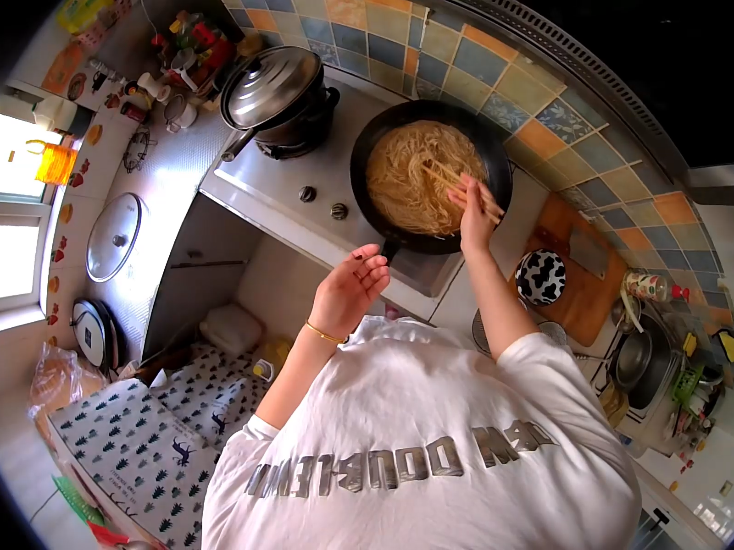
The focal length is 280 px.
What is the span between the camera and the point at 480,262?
0.416 metres

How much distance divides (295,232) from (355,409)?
1.668ft

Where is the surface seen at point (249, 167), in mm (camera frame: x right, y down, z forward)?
(-1101, -994, 2321)

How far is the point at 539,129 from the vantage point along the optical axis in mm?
459

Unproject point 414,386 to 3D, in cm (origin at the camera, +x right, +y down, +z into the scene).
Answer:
(5.0, 12.0, 28.4)

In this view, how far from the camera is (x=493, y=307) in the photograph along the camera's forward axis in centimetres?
39.9

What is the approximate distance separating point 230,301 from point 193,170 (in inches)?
31.29

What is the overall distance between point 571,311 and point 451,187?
0.524 meters

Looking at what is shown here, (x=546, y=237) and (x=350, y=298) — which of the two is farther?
(x=546, y=237)

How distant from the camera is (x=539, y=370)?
307 mm

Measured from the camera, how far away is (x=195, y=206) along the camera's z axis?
0.732 meters

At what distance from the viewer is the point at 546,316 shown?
2.124 feet

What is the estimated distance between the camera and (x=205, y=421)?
71.9 centimetres

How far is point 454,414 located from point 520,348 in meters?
0.184

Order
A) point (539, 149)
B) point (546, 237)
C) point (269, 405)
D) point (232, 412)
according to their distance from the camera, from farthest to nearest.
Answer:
1. point (232, 412)
2. point (546, 237)
3. point (539, 149)
4. point (269, 405)

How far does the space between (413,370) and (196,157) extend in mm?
840

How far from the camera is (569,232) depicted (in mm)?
629

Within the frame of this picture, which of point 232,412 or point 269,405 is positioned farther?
point 232,412

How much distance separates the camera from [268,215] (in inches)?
26.77

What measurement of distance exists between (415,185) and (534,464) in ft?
1.767

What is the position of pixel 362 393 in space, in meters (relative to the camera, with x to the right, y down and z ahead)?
(-0.007, 0.128, 0.287)

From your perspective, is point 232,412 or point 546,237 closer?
point 546,237

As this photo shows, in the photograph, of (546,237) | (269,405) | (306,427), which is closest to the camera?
(306,427)
